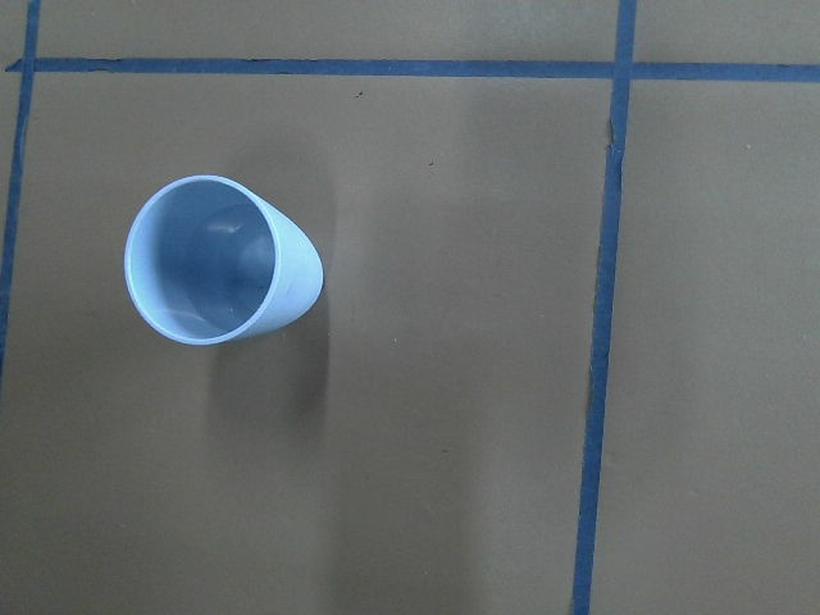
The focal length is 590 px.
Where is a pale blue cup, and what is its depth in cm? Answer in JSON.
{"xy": [221, 269], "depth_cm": 35.8}
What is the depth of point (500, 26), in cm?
36.3
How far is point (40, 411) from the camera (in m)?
0.402
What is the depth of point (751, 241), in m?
0.338
